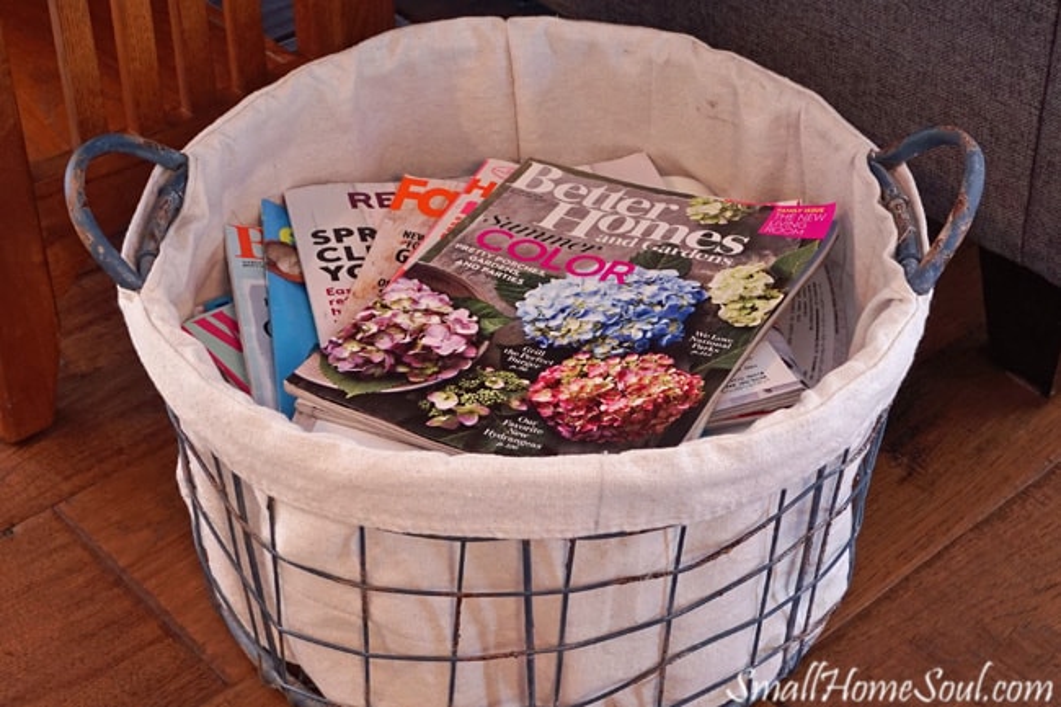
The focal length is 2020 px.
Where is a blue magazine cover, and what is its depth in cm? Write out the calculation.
Pixel: (286, 299)
Endpoints: (275, 201), (292, 413)
Size in pixels = √((292 - 275)² + (413 - 201)²) = 213 px
Real size ≈ 12.7 cm
Depth = focal length × real size / size in pixels = 2020 × 12.7 / 213 = 120.4 cm
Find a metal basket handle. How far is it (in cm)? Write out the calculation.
Pixel: (905, 213)
Endpoints: (923, 293), (936, 128)
Size in pixels = √((936 - 923)² + (293 - 128)²) = 166 px
Real size ≈ 8.9 cm
Depth = focal length × real size / size in pixels = 2020 × 8.9 / 166 = 108.3 cm
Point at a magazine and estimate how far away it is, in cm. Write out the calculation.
Pixel: (570, 317)
Endpoints: (296, 395), (834, 239)
Size in pixels = √((834 - 296)² + (395 - 239)²) = 560 px
Real size ≈ 32.2 cm
Depth = focal length × real size / size in pixels = 2020 × 32.2 / 560 = 116.2 cm
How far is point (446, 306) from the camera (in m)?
1.174
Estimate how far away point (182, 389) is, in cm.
101.5
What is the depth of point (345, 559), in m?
1.027
